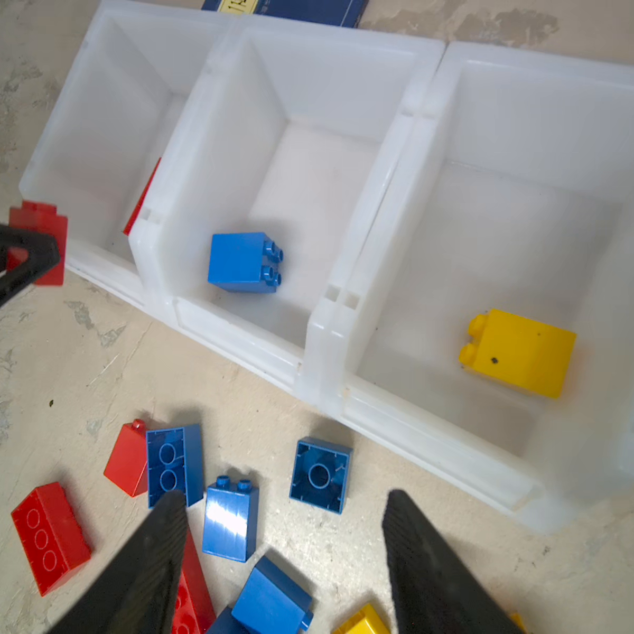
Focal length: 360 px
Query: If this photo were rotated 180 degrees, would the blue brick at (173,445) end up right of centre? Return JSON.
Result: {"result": "yes"}
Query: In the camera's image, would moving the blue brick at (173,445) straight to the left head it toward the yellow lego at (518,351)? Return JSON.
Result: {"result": "no"}
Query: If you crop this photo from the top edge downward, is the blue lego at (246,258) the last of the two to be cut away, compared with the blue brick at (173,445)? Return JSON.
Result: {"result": "no"}
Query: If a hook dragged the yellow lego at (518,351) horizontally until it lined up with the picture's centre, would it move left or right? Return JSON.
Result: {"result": "left"}
